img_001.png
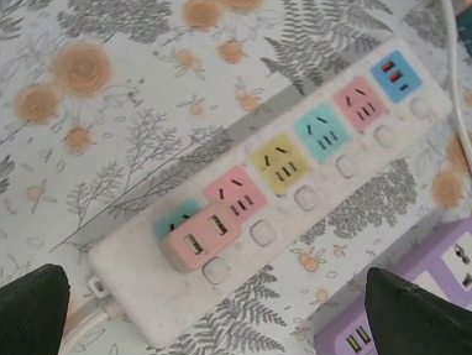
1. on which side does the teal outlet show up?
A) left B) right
B
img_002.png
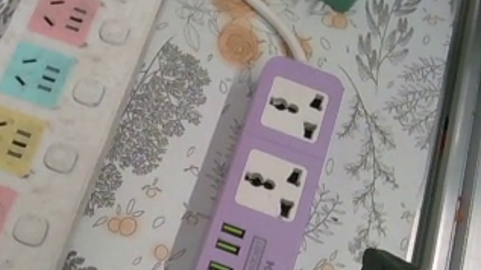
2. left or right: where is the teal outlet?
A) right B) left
B
